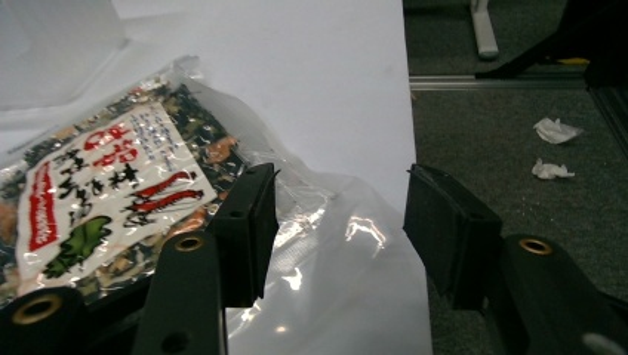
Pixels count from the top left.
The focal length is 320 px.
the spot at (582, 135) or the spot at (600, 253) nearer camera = the spot at (600, 253)
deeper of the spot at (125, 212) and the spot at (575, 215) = the spot at (575, 215)
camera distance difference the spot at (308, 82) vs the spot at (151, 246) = 8.6 cm
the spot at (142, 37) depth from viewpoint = 34.9 cm
